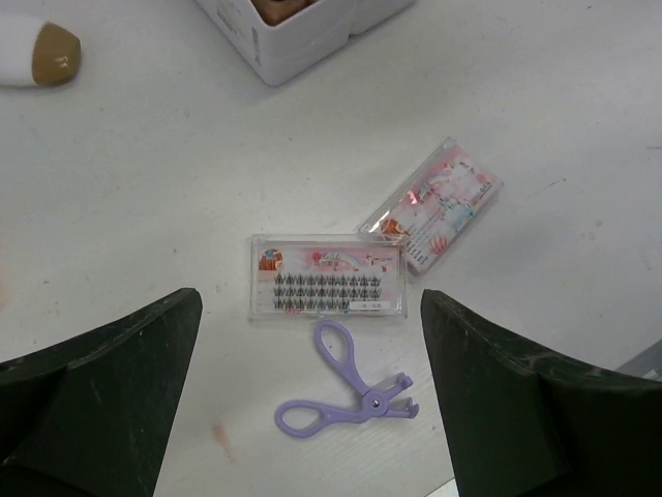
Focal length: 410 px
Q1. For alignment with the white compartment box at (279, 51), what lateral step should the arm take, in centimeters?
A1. left by 3.0 cm

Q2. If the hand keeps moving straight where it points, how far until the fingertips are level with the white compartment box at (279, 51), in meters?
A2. 0.234 m

